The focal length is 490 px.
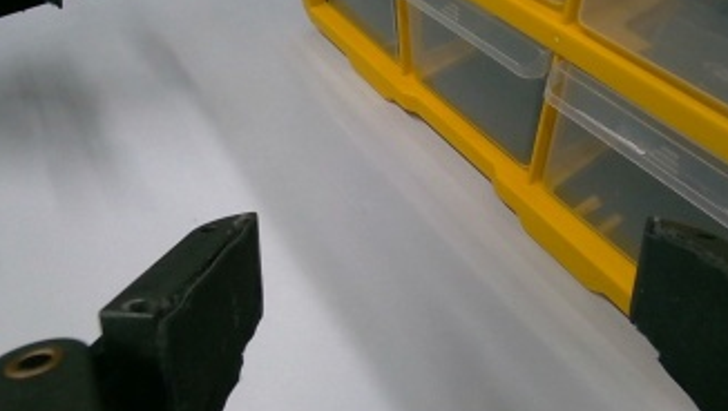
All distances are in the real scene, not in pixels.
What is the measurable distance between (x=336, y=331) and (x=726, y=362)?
0.645ft

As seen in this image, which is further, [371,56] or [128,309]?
[371,56]

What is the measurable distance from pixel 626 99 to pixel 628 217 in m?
0.063

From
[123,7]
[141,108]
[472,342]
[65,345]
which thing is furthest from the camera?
[123,7]

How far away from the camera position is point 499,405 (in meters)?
0.216

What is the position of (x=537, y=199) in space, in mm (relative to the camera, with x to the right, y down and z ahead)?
(93, -3, 253)

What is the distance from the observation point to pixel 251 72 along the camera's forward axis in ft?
1.309

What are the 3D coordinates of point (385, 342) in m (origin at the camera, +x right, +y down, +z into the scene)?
(0.011, 0.068, 0.242)

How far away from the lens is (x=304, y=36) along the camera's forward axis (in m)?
0.423

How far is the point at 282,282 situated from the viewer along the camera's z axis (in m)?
0.272

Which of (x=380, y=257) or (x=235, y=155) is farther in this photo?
(x=235, y=155)

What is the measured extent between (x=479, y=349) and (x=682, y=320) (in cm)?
16.1

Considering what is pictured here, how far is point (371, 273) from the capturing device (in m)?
0.267

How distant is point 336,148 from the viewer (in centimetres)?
33.1

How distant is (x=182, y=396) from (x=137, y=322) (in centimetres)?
1.3

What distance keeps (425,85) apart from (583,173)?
0.132 m

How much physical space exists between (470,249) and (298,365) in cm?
10.9

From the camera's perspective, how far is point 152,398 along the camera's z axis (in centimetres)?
6.7

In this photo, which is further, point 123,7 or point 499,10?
point 123,7

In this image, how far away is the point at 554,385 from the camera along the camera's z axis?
0.713ft

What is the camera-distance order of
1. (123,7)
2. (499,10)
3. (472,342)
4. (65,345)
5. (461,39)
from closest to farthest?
1. (65,345)
2. (499,10)
3. (472,342)
4. (461,39)
5. (123,7)

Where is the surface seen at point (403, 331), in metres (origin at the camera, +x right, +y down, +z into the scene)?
(0.020, 0.064, 0.244)

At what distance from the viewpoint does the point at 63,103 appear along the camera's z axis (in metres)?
0.402
